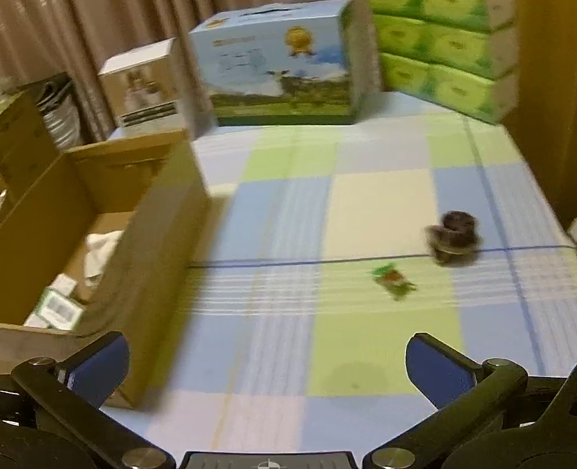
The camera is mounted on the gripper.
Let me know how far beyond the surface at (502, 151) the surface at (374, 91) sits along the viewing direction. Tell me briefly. Roughly 0.233 m.
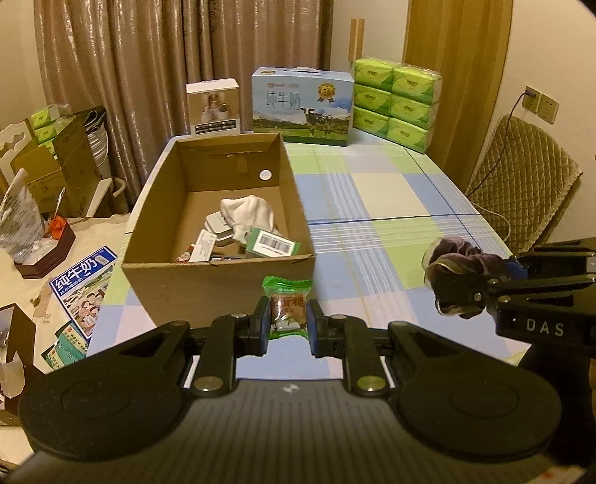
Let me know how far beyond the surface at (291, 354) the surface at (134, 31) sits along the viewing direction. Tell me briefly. Roughly 0.710 m.
